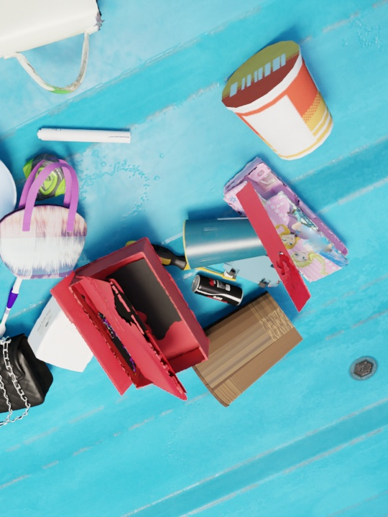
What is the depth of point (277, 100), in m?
0.862
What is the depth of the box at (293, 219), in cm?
103.3
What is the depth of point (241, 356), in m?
1.023
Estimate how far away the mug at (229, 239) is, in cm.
100.5
